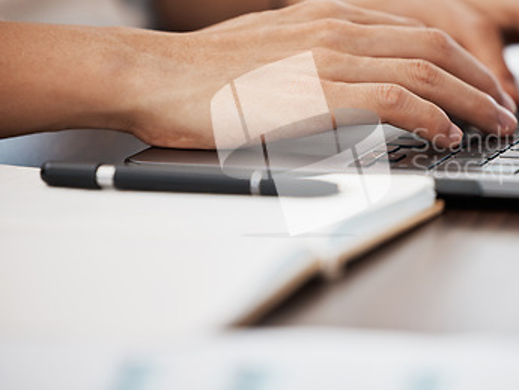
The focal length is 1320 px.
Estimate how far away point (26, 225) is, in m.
0.573
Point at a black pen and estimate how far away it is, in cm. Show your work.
Location: (179, 179)
Edges: (41, 173), (336, 188)
Size in the image = √((336 - 41)² + (188 - 173)²) = 295 px
Physical size ≈ 13.7 cm
Depth = focal length · physical size / size in the image = 1320 · 13.7 / 295 = 61.3 cm
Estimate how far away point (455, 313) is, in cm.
51.9
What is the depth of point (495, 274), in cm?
55.1
